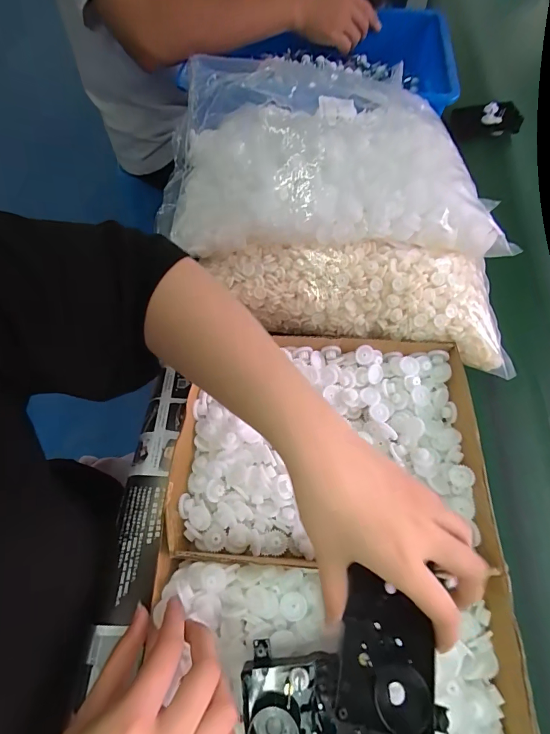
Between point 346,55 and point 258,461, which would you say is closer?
point 258,461

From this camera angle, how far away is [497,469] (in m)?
0.393

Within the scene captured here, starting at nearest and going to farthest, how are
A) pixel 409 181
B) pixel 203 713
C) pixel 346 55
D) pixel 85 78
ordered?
pixel 203 713 < pixel 409 181 < pixel 346 55 < pixel 85 78

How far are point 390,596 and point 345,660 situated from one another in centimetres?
5.1

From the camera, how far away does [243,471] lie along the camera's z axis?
0.328 metres

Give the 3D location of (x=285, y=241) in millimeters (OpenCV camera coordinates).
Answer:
(11, -123, 359)

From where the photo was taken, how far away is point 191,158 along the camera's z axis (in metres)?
0.401

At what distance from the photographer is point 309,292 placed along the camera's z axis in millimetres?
362

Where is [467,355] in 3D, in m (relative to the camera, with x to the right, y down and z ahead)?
(0.197, -0.012, 0.376)

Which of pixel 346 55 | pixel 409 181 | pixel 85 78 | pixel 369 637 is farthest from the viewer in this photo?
pixel 85 78

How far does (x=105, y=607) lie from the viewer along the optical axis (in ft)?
1.200

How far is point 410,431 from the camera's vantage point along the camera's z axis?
14.06 inches

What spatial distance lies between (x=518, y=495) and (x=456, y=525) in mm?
188

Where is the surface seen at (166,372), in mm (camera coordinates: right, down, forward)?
(-121, 5, 407)

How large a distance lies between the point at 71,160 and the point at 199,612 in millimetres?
1085

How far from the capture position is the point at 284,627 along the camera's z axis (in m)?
0.287

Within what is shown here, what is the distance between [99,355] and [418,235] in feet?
1.034

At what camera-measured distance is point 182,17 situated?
0.520 meters

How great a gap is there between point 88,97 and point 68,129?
6.30 inches

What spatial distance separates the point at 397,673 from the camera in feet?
0.804

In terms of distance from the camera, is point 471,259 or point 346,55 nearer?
point 471,259

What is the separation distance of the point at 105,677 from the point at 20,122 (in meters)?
1.141

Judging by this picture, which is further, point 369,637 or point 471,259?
point 471,259
